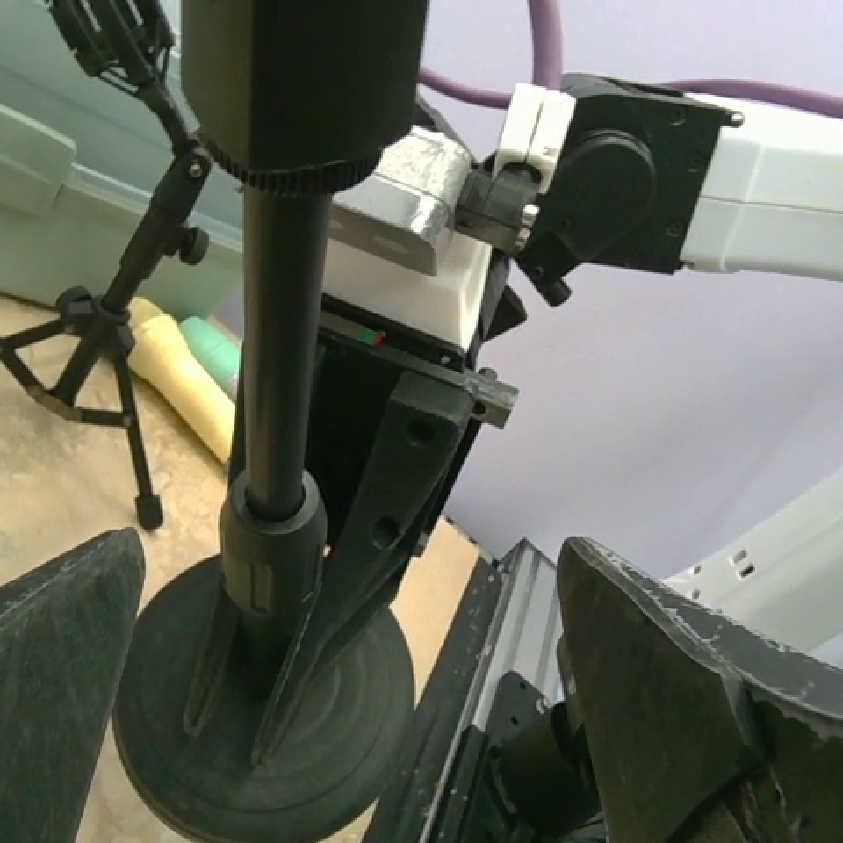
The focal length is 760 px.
If a lamp at the camera lit two equally pale objects, which would get more light, the tripod at x=120, y=51 or the cream microphone at x=160, y=360?
the tripod
Suppose a leash fixed at the camera lets a toy go as far as the tripod at x=120, y=51 at most. Could the toy get to the cream microphone at x=160, y=360?
no
